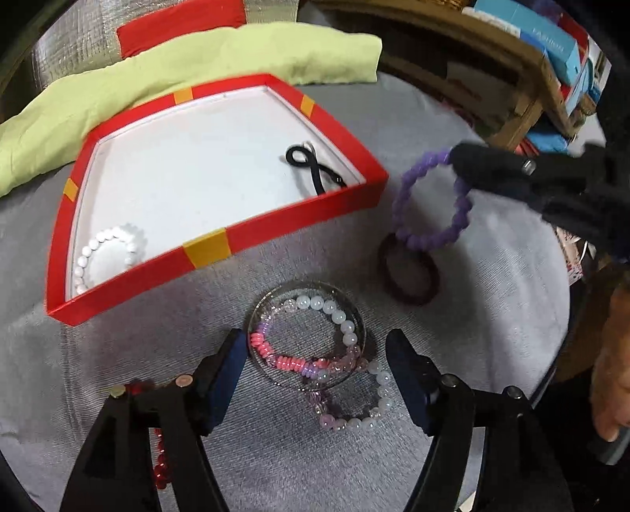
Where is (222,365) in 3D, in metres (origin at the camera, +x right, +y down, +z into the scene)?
(-0.035, 0.036, 0.083)

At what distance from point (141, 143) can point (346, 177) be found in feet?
0.75

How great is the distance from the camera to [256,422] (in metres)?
0.10

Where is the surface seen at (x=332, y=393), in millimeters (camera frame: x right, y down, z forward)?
(10, 64, 115)

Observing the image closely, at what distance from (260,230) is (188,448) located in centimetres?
11.8

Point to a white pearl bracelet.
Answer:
(106, 252)

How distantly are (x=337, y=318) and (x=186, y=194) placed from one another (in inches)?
5.62

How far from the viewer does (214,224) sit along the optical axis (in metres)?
0.15

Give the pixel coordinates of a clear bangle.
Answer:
[354, 311]

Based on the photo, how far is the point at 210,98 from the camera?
0.24m

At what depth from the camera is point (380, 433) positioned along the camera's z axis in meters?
0.11

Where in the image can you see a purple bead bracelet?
(414,232)

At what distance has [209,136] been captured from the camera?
0.653 ft

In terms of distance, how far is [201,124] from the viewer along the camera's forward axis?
0.21m

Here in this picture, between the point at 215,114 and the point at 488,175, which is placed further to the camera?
the point at 215,114

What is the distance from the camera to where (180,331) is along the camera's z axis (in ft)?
0.39

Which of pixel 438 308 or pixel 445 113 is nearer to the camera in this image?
pixel 438 308

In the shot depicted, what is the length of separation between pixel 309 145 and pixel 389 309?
0.525ft

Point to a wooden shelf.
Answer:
[495,55]

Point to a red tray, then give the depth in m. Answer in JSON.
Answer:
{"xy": [205, 252], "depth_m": 0.129}

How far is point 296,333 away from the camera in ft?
0.42

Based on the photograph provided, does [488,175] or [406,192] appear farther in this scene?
[406,192]

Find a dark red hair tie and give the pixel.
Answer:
[410, 276]
